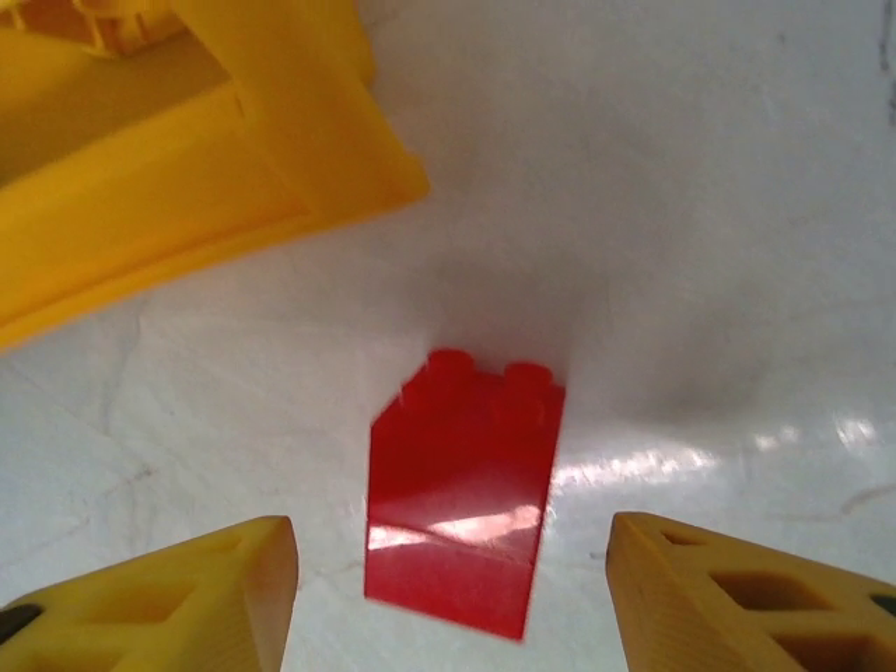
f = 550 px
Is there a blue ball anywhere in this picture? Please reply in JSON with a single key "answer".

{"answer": "no"}

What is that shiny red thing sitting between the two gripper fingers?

It is a red toy building brick, like a Lego or Duplo piece.

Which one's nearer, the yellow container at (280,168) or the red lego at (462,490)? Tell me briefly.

the yellow container

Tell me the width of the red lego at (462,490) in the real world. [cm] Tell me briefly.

Probably around 3.1 centimeters.

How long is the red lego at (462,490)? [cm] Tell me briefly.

5.0 centimeters.

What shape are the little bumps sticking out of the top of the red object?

They are short, round cylinders.

